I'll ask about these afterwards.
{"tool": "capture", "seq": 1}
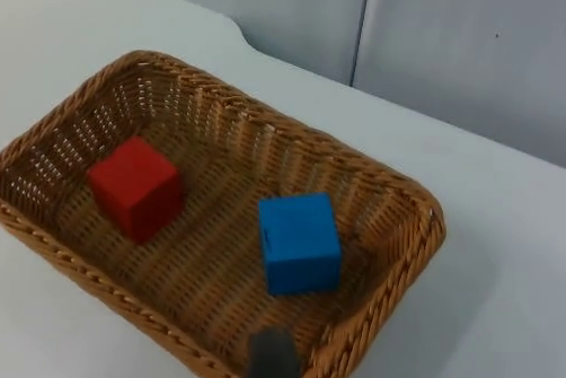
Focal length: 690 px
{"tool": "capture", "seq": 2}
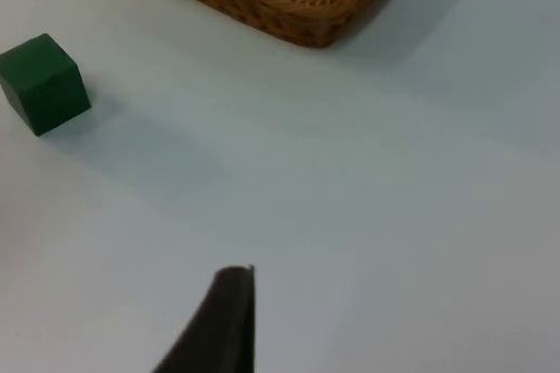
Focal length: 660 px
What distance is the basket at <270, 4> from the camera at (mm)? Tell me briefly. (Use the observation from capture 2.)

Measured from the camera, the basket at <270, 4> is 530 millimeters away.

